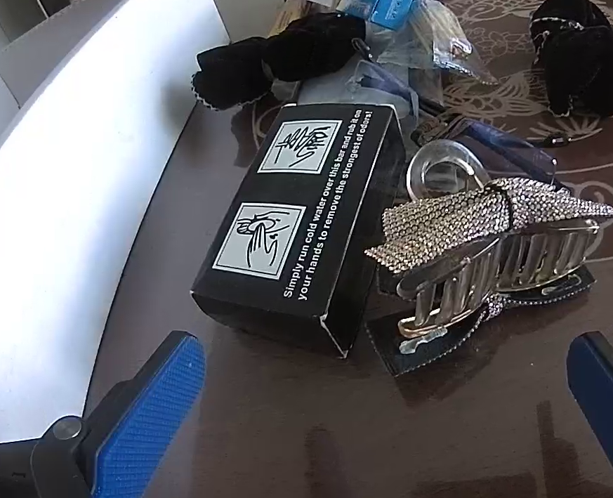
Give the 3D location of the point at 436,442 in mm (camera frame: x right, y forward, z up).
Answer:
(41, 132, -66)

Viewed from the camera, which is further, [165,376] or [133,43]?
[133,43]

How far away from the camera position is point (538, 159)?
0.487 feet

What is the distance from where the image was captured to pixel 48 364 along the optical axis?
17.0 cm

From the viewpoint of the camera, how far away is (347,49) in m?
0.238

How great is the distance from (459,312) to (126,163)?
0.200m

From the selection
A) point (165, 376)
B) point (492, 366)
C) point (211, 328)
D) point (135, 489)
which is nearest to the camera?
point (135, 489)

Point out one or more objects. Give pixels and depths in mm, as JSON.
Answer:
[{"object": "bench", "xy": [465, 484], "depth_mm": 120}, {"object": "black box", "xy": [303, 224], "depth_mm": 157}, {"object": "rhinestone hair clip", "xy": [493, 249], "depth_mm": 118}]

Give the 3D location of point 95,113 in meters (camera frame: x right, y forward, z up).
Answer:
(-0.117, 0.207, 0.069)

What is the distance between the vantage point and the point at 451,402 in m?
0.137

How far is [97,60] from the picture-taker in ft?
0.674

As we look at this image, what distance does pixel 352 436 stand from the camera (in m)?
0.143

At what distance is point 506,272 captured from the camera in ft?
0.435

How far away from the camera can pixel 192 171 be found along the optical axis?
0.863ft

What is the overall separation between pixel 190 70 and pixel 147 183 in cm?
10.5

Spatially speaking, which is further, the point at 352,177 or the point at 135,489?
the point at 352,177

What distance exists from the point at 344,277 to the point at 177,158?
0.589ft

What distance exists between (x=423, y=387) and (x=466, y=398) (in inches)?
0.63
